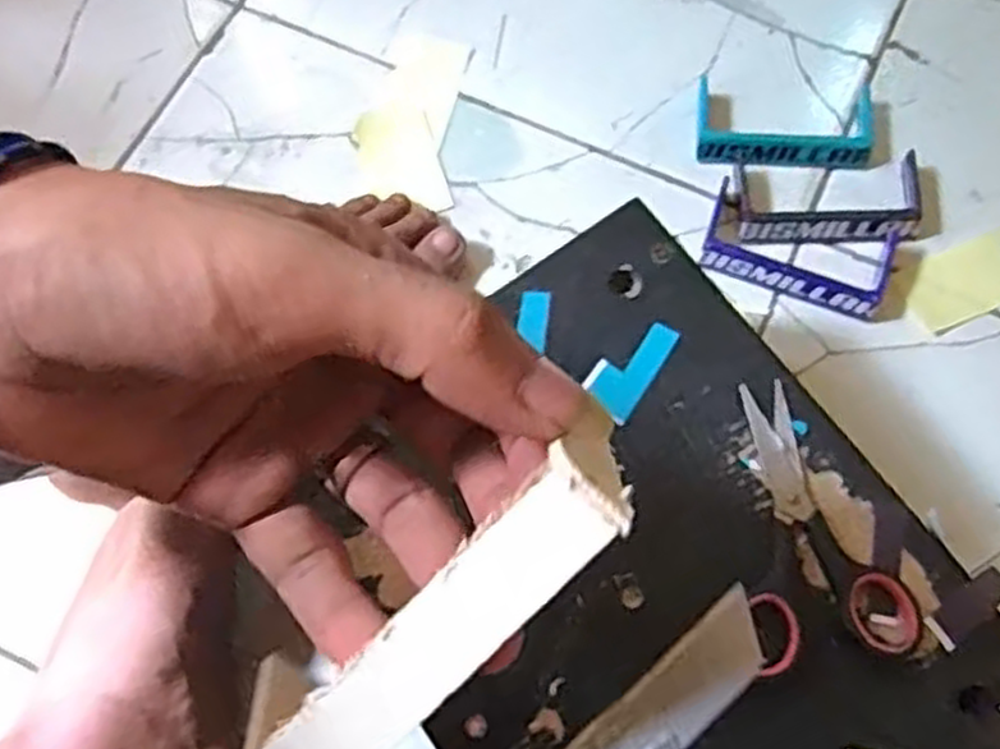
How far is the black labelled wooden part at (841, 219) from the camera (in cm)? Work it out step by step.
Edges: (737, 218), (922, 193)
Physical size parallel to the image plane ≈ 11.2 cm
Size in pixels = √((922 - 737)² + (218 - 193)²) = 187 px
Focal length ≈ 960 px
Distance = focal length · physical size / size in pixels = 960 · 11.2 / 187 = 57.5 cm
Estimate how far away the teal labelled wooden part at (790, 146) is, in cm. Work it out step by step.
Edges: (696, 120), (875, 130)
Physical size parallel to the image plane ≈ 11.1 cm
Size in pixels = √((875 - 696)² + (130 - 120)²) = 179 px
Distance = focal length · physical size / size in pixels = 960 · 11.1 / 179 = 59.5 cm
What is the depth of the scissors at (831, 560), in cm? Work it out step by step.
Edges: (739, 394), (928, 631)
Physical size parallel to the image plane ≈ 12.0 cm
Size in pixels = √((928 - 739)² + (631 - 394)²) = 303 px
Distance = focal length · physical size / size in pixels = 960 · 12.0 / 303 = 38.0 cm
